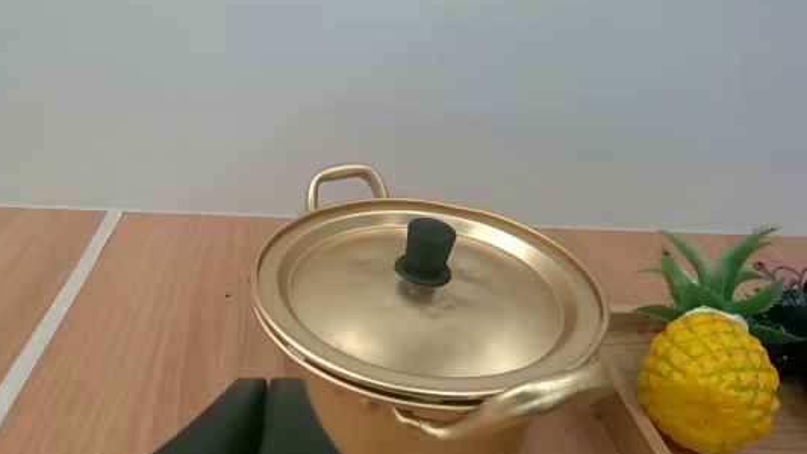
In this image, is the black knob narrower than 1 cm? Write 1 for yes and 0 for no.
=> 0
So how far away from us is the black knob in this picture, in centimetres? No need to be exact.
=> Around 27 cm.
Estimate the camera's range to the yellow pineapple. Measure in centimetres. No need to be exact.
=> Around 26 cm.
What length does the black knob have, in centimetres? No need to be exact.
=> Around 3 cm.
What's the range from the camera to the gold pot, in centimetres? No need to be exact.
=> Around 24 cm.
